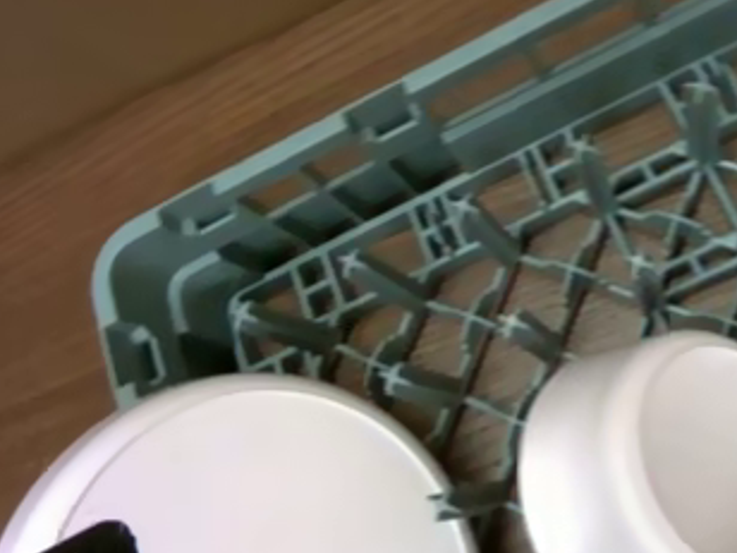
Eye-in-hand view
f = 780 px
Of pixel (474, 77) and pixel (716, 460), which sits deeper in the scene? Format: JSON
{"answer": "pixel (474, 77)"}

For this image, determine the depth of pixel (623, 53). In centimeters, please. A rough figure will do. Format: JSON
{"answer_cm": 34}

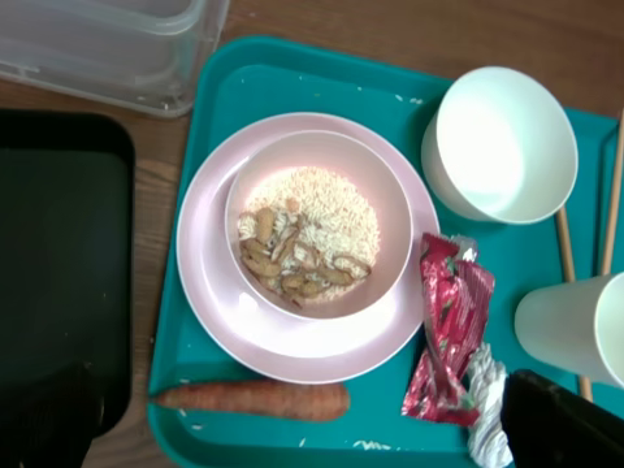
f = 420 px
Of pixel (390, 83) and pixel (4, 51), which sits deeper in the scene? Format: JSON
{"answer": "pixel (390, 83)"}

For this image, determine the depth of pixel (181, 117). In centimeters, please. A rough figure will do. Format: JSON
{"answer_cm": 30}

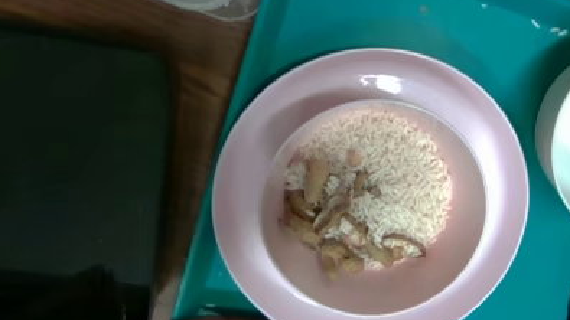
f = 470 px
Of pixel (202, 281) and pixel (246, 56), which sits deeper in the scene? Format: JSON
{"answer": "pixel (202, 281)"}

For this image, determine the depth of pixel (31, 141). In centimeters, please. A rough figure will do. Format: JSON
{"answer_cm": 30}

